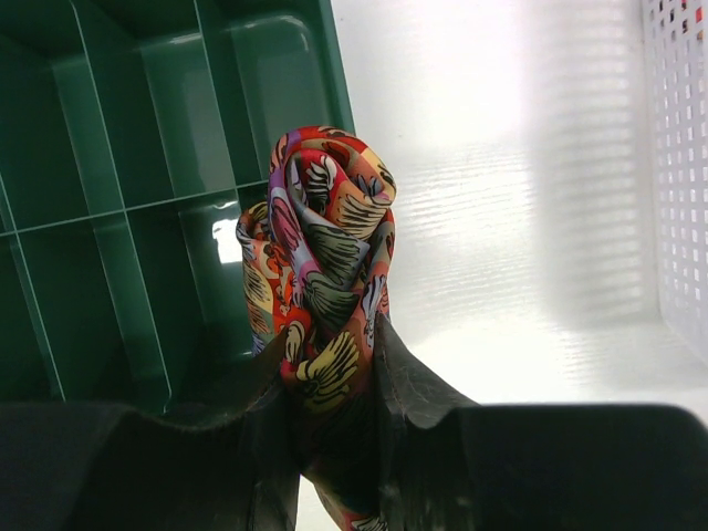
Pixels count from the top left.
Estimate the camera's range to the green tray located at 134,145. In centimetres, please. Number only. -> 25.1
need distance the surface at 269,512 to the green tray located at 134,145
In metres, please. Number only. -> 0.235
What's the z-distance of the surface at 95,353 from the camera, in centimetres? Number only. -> 27.0
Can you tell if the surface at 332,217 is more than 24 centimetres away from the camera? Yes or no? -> no
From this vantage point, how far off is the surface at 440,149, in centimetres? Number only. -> 28.7
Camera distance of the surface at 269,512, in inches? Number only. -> 3.2
